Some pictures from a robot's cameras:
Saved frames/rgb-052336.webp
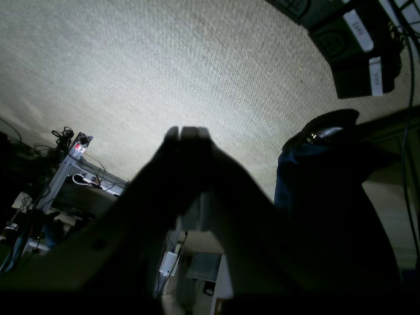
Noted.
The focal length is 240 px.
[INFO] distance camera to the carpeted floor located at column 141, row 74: 69.3 cm
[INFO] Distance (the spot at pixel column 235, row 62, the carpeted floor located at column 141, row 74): 27.9 cm
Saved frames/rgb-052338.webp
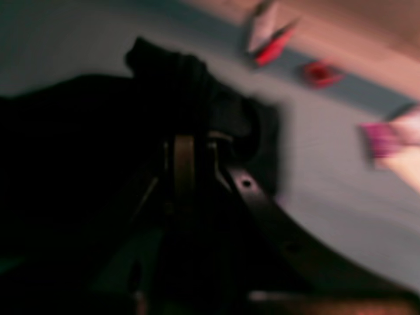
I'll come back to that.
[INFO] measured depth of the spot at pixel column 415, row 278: 31.4 cm
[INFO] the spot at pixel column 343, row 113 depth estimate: 39.2 cm
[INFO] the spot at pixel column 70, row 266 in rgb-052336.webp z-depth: 4.8 cm
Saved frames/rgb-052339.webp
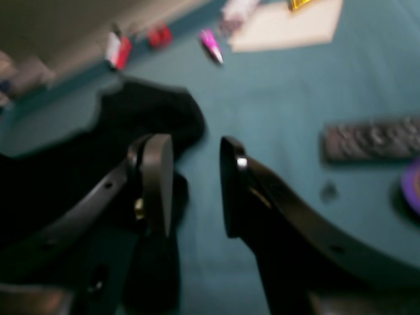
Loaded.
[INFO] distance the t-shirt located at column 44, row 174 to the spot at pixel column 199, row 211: 32.5 cm
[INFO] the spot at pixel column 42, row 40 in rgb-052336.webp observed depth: 65.5 cm
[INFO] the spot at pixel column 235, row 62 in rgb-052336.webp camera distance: 60.2 cm
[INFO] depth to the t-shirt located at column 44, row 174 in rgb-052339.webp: 41.9 cm
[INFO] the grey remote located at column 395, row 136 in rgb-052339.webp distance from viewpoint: 21.7 cm
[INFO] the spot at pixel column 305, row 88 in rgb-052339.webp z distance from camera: 28.3 cm
